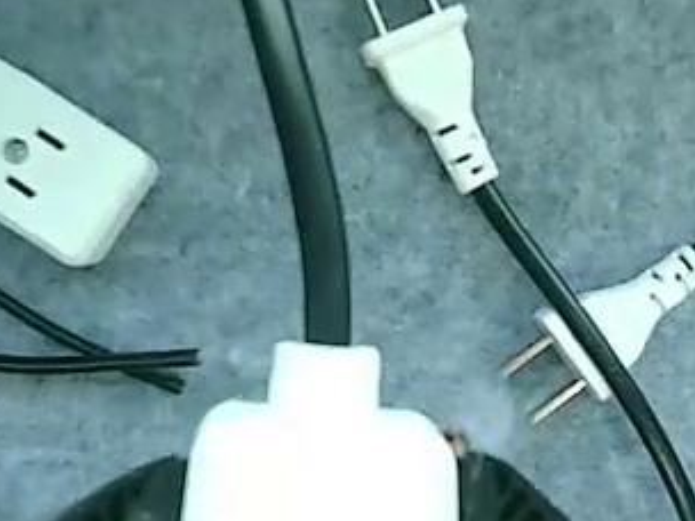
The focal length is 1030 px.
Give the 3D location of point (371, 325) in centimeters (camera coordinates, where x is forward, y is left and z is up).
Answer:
(23.9, -0.6, -1.5)

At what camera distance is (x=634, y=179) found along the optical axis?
0.236 m

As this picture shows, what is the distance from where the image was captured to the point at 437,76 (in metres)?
0.225

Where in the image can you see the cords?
[270,33]

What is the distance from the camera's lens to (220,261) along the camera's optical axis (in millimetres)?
238

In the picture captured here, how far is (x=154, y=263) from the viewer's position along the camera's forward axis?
0.781ft

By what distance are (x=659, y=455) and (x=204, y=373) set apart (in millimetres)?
105

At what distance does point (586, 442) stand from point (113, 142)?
127 millimetres

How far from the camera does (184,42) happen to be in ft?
0.771

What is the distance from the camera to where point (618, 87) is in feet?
0.769

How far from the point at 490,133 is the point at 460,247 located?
0.027 m

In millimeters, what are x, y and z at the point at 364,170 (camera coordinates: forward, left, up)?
(237, -4, 21)

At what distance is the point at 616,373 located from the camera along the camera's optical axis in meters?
0.228

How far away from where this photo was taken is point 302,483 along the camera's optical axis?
11.2 cm

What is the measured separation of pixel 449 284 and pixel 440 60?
5.1 cm
